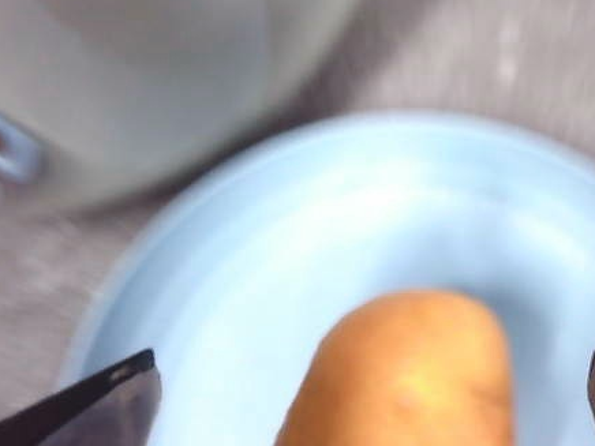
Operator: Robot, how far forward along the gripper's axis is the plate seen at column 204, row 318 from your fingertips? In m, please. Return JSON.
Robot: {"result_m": 0.069}
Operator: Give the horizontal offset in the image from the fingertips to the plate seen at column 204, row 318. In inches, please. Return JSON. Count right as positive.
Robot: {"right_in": -2.3}
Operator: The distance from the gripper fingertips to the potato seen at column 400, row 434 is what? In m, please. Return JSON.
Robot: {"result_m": 0.018}
